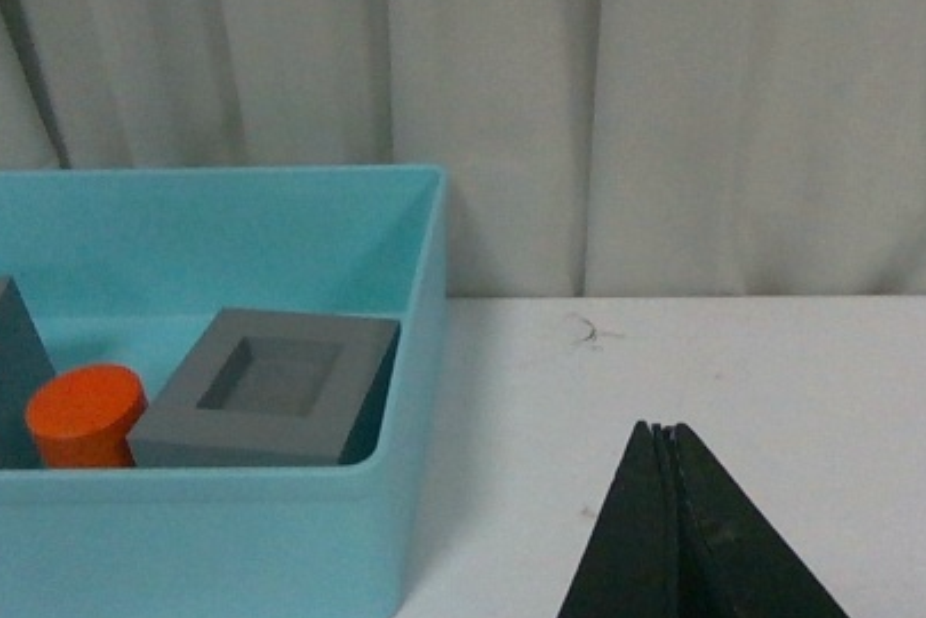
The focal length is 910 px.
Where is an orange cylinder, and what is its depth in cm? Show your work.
Pixel: (85, 408)
Opposite edges: (26, 416), (140, 416)
Size in pixels = 140 − 26 = 114 px
Physical size ≈ 4.6 cm
Depth = focal length × physical size / size in pixels = 910 × 4.6 / 114 = 36.7 cm
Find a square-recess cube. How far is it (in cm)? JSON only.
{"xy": [280, 387], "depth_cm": 40.4}
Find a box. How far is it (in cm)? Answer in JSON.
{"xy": [56, 557], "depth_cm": 34.9}
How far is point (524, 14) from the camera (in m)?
0.478
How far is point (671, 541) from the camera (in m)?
0.079
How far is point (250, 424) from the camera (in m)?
0.370
